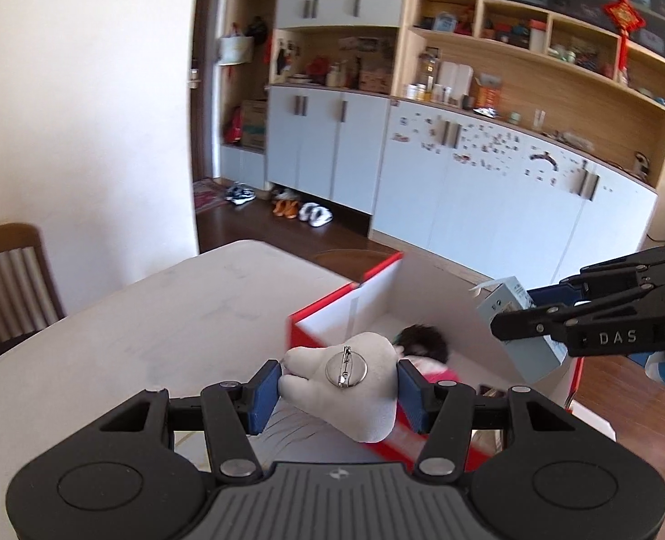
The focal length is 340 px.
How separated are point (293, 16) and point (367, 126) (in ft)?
3.325

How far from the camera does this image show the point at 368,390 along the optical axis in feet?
0.438

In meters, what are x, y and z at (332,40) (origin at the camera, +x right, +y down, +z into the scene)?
(-0.005, -1.732, 2.137)

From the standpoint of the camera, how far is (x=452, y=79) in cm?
176.3

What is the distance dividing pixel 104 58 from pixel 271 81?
171.8 cm

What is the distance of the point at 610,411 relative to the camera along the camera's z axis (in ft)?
3.770

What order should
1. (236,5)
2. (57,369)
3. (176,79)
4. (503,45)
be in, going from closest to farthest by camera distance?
1. (57,369)
2. (176,79)
3. (503,45)
4. (236,5)

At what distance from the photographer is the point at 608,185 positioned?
1265 mm

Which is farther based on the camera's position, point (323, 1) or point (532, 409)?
point (323, 1)

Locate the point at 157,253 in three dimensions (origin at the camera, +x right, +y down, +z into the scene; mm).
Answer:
(-688, -70, 1209)

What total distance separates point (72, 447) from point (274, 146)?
2631 millimetres

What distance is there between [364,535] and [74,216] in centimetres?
119.6

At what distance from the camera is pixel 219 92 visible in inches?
99.55

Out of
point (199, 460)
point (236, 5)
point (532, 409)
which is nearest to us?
point (532, 409)

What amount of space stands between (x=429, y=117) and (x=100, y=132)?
1613mm

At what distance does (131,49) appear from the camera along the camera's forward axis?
0.767 m

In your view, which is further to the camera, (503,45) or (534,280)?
(534,280)

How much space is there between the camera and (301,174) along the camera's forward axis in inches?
95.20

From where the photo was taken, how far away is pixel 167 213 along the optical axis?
118.5cm

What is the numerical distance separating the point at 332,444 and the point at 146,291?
14.44 inches

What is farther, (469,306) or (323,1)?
(323,1)

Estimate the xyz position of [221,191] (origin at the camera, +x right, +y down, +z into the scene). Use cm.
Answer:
(-97.2, -69.4, 280.8)

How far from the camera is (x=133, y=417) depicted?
0.076 meters
